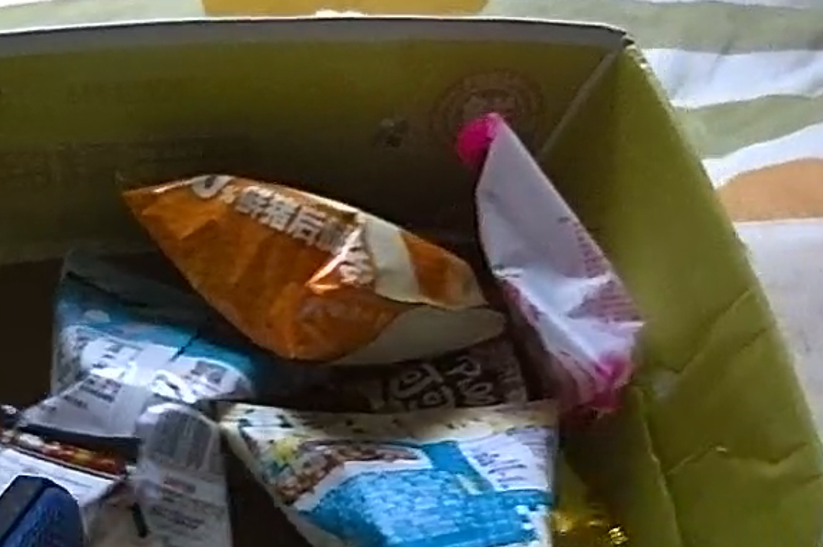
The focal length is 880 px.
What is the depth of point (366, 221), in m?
0.28
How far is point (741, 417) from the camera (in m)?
0.27
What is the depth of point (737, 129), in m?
0.75
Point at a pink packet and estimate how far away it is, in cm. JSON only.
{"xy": [572, 308], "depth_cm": 28.4}
